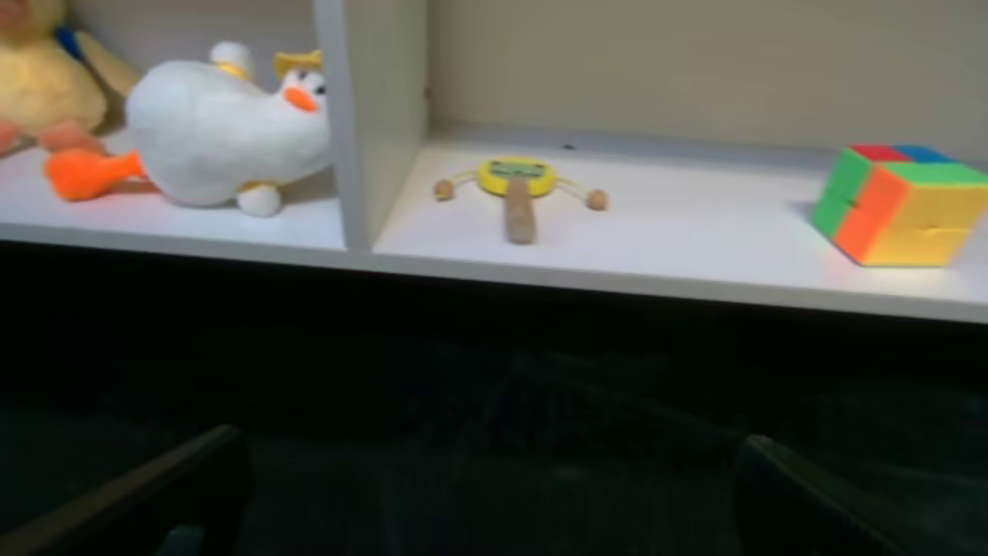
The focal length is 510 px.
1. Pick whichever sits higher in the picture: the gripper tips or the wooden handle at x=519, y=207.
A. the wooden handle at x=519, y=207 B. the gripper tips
A. the wooden handle at x=519, y=207
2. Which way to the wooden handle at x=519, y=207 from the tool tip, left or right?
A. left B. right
B. right
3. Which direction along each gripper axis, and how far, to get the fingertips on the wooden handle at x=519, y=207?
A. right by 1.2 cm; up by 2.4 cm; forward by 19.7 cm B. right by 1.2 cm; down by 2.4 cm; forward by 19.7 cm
B. right by 1.2 cm; down by 2.4 cm; forward by 19.7 cm
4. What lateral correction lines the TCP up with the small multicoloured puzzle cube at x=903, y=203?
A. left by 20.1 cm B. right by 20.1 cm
B. right by 20.1 cm
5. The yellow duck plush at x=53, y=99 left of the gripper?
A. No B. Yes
B. Yes
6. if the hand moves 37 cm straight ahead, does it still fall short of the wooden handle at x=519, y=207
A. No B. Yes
A. No
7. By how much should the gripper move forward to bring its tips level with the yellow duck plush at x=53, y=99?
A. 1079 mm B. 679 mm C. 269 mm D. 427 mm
C. 269 mm
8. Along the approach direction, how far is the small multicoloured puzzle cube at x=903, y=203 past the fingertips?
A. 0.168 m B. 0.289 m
A. 0.168 m
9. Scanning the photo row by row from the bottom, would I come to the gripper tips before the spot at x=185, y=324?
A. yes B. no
A. yes
